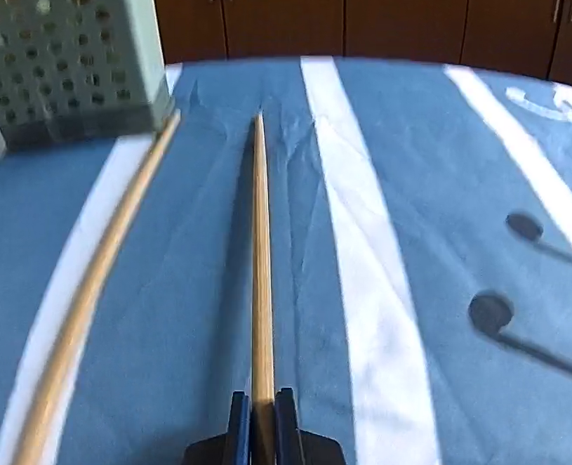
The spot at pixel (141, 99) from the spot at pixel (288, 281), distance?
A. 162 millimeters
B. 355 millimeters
A.
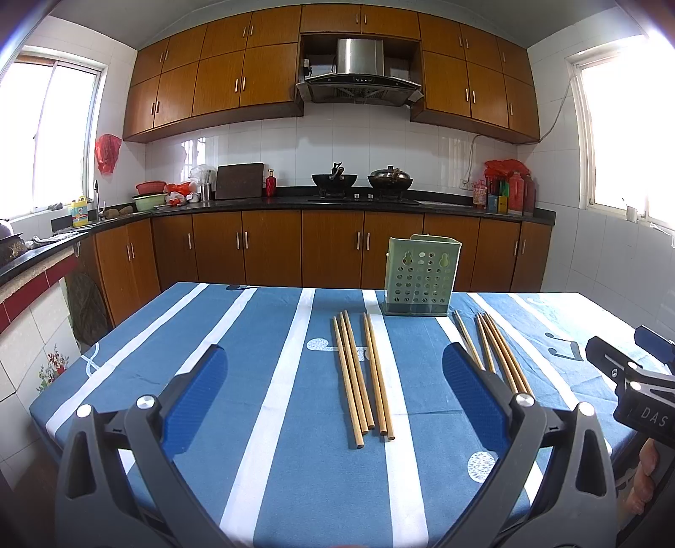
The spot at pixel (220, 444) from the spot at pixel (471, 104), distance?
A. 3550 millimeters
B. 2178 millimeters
B.
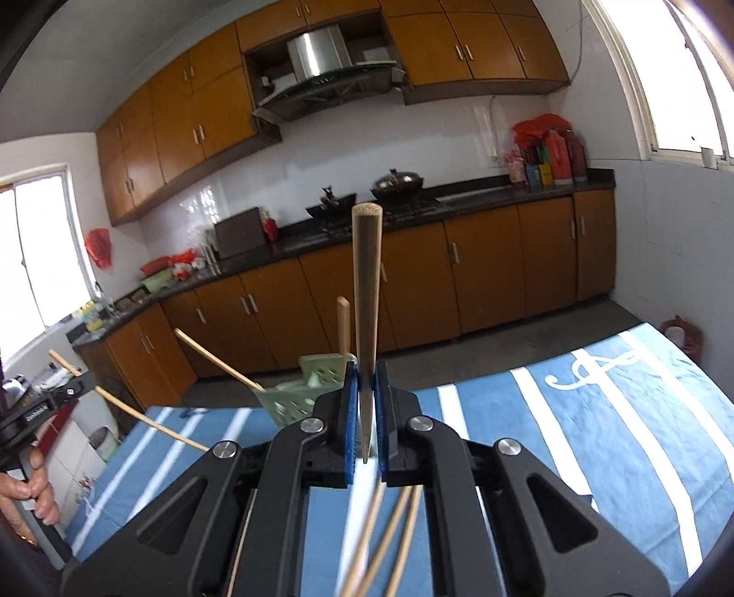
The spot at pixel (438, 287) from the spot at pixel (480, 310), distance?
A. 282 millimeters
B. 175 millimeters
A.
